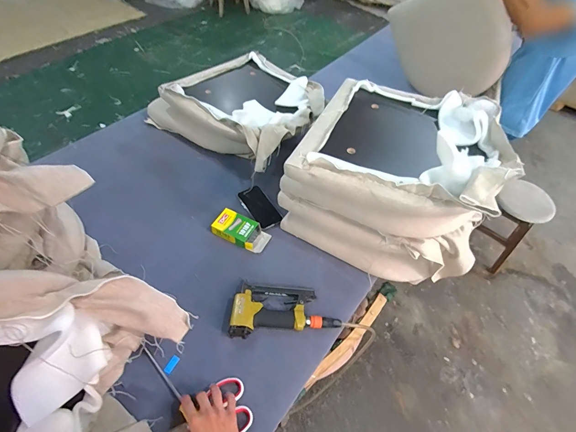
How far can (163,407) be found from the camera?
0.626m

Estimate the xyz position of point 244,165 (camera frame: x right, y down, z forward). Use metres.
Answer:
(-0.146, -0.170, 1.068)

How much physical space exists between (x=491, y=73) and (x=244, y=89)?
0.974 metres

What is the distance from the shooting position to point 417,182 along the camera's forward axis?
0.657 metres

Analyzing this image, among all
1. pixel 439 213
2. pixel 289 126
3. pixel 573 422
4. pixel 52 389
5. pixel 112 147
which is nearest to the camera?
pixel 52 389

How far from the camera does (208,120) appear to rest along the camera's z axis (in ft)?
3.098

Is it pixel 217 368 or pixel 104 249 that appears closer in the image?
pixel 217 368

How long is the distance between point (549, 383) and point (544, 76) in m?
1.330

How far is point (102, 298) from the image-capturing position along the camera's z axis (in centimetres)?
50.8

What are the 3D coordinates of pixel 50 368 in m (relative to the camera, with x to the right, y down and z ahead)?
(-0.339, 0.218, 0.453)

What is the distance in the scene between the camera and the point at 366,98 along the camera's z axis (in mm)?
914

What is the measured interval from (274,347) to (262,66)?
1.009m

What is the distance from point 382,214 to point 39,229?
0.745 m

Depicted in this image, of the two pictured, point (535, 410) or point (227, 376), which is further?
point (535, 410)

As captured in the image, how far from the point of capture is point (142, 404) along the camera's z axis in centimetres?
63.3

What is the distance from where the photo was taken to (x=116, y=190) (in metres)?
1.023

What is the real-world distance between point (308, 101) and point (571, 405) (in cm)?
172.3

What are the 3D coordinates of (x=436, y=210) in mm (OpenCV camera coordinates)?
(297, -11, 636)

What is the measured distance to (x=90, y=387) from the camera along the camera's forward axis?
1.888 ft

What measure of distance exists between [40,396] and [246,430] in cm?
35.5

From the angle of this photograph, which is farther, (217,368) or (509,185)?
(509,185)

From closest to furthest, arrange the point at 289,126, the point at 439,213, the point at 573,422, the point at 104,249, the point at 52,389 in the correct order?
the point at 52,389 → the point at 439,213 → the point at 104,249 → the point at 289,126 → the point at 573,422

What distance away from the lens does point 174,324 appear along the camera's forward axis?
1.885 ft
